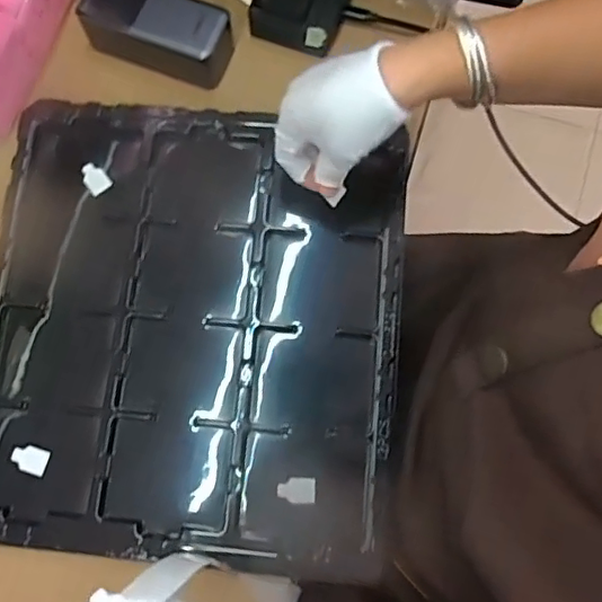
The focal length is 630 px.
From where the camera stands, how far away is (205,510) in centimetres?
47.9

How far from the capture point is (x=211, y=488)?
1.586 ft

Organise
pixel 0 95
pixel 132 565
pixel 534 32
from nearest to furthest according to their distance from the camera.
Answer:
pixel 534 32 → pixel 132 565 → pixel 0 95

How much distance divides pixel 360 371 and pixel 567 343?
0.215 metres

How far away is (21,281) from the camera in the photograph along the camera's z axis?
519mm

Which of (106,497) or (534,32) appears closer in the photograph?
(534,32)

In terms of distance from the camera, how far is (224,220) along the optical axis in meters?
0.539

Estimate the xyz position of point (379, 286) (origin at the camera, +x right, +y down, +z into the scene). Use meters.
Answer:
(0.063, -0.011, 0.522)

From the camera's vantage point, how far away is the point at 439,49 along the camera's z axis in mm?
431

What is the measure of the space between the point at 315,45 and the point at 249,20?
6.9 cm

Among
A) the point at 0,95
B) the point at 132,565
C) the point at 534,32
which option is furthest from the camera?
the point at 0,95

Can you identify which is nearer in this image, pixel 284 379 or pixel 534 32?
pixel 534 32

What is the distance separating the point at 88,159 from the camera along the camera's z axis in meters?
0.553

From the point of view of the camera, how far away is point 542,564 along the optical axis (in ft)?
0.987

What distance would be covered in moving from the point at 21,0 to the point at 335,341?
39.6 cm

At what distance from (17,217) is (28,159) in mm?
54

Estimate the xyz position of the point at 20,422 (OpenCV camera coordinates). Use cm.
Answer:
(-22.7, 9.8, 49.5)

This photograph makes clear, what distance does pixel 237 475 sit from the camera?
1.602 feet

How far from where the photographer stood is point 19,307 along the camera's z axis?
51.5 cm

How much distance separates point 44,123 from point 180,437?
0.300 m

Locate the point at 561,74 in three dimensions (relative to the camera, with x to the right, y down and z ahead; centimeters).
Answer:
(17.4, -15.1, 44.2)

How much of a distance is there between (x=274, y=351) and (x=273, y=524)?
135 mm
